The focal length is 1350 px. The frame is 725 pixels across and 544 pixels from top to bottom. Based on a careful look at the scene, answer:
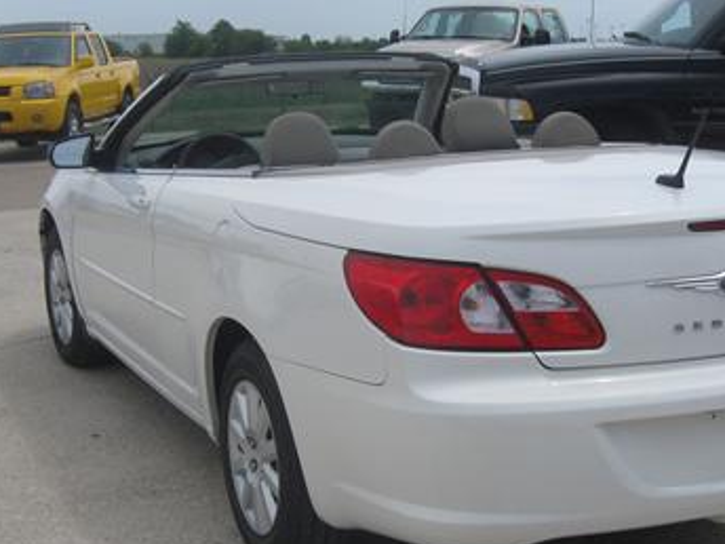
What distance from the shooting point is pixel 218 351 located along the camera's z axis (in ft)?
14.2

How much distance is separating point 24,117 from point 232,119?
13.4 metres

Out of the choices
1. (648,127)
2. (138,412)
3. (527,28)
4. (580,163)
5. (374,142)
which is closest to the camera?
(580,163)

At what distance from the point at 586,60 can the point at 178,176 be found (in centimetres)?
454

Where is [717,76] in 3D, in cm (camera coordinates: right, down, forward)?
(232, -128, 883)

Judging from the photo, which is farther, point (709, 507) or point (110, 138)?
point (110, 138)

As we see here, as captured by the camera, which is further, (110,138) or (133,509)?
(110,138)

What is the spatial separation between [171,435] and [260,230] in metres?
1.91

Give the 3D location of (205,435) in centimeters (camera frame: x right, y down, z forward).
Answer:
(-64, 67, 552)

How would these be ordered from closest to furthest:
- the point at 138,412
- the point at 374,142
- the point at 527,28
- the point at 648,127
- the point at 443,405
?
the point at 443,405, the point at 374,142, the point at 138,412, the point at 648,127, the point at 527,28

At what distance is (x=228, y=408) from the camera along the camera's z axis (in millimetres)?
4150

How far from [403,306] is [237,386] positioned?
0.94 meters

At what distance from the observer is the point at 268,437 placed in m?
3.91

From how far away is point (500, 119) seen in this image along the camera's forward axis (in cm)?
475

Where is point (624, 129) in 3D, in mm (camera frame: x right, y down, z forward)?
(1725, -935, 8870)

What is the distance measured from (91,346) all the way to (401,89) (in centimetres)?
213

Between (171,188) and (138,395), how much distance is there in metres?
1.67

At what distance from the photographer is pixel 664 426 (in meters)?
3.27

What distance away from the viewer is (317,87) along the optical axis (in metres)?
5.12

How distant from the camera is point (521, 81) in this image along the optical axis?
871 cm

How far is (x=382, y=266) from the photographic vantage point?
3.35m

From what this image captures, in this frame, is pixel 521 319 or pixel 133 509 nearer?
pixel 521 319

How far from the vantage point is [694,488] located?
10.8ft
